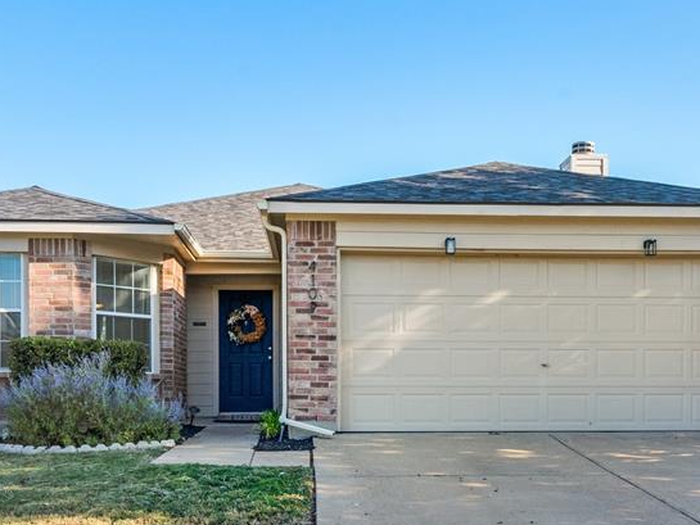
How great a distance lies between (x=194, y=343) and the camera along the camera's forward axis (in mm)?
13261

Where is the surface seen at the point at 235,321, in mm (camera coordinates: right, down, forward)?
(-2050, 1059, 13249)

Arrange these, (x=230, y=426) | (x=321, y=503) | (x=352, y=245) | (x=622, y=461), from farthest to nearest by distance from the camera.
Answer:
(x=230, y=426) > (x=352, y=245) > (x=622, y=461) > (x=321, y=503)

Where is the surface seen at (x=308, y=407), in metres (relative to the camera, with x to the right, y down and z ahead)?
(-0.50, 1.72, 8.84)

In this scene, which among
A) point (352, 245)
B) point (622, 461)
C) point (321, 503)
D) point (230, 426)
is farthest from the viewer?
point (230, 426)

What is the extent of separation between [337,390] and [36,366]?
12.8ft

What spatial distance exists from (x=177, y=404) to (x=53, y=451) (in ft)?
7.20

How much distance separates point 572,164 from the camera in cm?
1644

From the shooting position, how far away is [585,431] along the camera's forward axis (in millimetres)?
9369

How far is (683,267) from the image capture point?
387 inches

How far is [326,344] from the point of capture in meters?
8.94

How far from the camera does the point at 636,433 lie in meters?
9.35

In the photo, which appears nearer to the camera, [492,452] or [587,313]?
[492,452]

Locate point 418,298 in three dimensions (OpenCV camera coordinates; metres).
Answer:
(0.81, 0.45, 9.36)

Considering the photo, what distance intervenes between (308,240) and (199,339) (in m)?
5.07

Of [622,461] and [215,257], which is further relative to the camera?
[215,257]

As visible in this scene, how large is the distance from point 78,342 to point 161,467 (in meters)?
3.34

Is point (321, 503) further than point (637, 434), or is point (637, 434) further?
point (637, 434)

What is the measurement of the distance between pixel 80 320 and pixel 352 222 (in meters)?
4.27

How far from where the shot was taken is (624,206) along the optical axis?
9356 mm

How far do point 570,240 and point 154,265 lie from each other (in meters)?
6.14

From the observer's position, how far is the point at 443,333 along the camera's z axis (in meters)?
9.32

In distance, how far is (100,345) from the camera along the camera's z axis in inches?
383
